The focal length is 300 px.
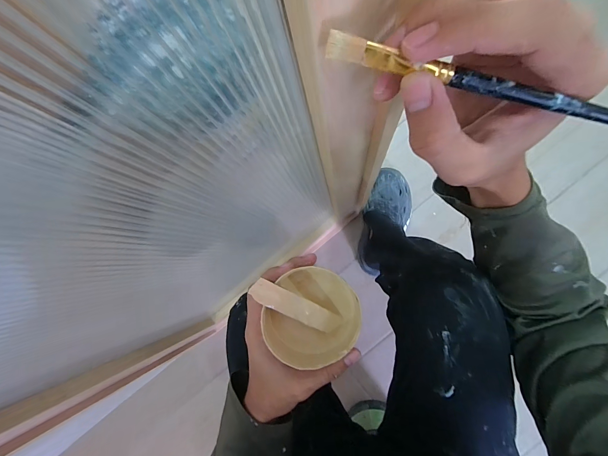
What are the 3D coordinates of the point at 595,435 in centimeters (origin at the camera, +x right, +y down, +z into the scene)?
(21.4, 15.3, 21.9)

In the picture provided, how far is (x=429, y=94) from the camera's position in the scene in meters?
0.123

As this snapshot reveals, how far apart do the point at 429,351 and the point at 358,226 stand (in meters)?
0.482

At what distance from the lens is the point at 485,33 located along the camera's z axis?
4.08 inches

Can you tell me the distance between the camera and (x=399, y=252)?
0.409 metres

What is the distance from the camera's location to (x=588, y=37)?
10.5cm

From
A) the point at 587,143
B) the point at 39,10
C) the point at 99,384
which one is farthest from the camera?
the point at 587,143

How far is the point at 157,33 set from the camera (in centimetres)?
76.2

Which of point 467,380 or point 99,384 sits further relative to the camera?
point 99,384

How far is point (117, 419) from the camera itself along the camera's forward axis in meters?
0.856

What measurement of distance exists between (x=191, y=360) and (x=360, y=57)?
37.42 inches

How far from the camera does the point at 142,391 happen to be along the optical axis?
845 millimetres

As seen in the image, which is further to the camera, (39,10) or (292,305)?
(39,10)

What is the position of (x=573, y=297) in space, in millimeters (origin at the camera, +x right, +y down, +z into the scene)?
(240, 62, 267)

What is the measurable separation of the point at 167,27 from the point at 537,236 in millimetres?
927

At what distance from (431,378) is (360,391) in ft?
1.681

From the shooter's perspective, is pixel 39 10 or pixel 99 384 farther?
pixel 39 10

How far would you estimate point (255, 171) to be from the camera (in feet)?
3.227

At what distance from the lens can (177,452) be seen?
844 mm

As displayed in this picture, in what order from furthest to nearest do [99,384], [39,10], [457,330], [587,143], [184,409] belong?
1. [184,409]
2. [587,143]
3. [39,10]
4. [99,384]
5. [457,330]

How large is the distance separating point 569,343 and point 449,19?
0.296 meters

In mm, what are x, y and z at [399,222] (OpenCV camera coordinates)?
(231, -13, 726)

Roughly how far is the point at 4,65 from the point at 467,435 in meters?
0.994
